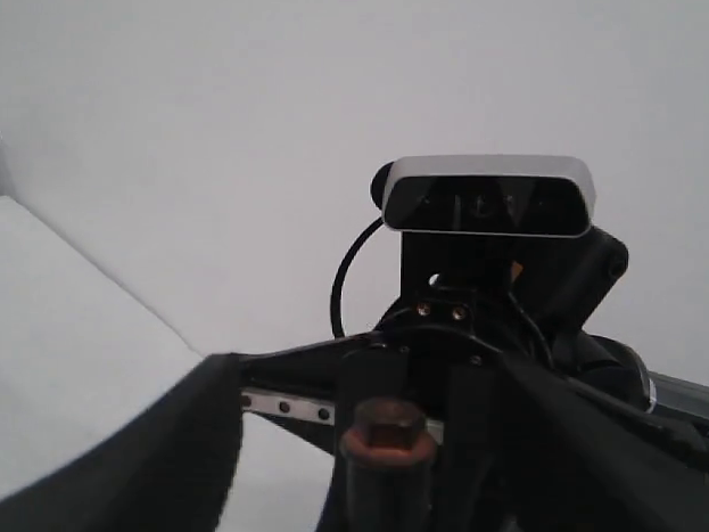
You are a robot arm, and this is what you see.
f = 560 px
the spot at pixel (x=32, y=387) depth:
54.7 centimeters
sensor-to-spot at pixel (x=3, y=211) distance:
74.1 centimeters
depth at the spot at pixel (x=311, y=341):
77.9 centimeters
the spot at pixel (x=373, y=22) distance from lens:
66.0 centimeters
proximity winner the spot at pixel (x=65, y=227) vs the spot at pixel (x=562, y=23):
the spot at pixel (x=562, y=23)
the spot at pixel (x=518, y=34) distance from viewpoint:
65.1 centimeters
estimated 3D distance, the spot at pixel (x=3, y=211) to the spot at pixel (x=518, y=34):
68.4 centimeters
